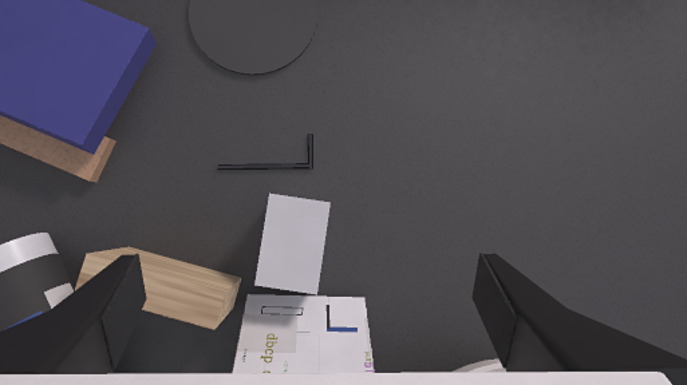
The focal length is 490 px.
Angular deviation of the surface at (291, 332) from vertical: 32°
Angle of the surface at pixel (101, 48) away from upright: 82°
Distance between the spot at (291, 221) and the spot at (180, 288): 7 centimetres
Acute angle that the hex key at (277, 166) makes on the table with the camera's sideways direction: 1°
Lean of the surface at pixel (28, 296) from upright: 56°
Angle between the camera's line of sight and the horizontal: 85°
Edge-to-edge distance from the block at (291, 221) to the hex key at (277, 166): 2 centimetres
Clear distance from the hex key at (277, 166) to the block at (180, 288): 7 centimetres
